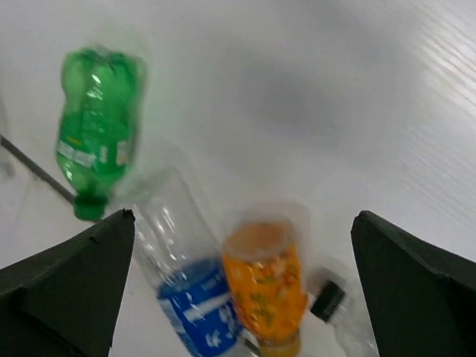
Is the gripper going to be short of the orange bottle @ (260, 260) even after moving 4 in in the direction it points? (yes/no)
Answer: No.
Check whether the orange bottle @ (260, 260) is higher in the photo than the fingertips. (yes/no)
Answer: No.
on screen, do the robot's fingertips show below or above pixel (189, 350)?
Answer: The robot's fingertips appear above pixel (189, 350) in the 2D image.
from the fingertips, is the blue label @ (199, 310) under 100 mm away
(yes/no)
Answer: No.
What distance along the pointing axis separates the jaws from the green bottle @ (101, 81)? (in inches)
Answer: Along the tool axis, the green bottle @ (101, 81) sits beyond the tool tip by 7.3 in.
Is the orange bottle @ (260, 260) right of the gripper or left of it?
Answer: From the hand's current position, the orange bottle @ (260, 260) is to the right.
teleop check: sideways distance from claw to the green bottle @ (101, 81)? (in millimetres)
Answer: Measured sideways from the fingers, the position of the green bottle @ (101, 81) is 119 mm to the left.
